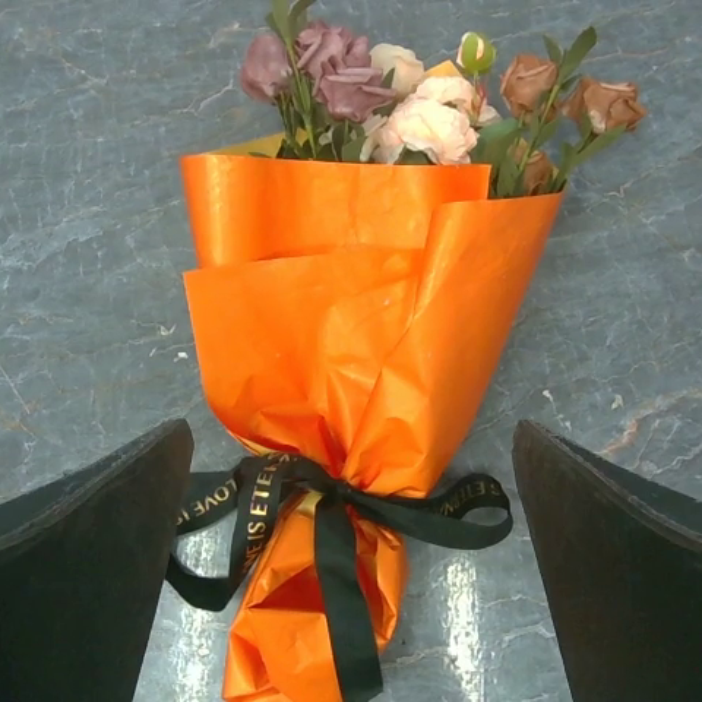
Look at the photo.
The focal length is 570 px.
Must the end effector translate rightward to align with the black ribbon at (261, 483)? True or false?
False.
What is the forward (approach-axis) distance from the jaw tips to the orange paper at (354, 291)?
Estimated 18.6 cm.
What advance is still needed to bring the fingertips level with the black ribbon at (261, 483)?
7.2 cm along the approach axis.
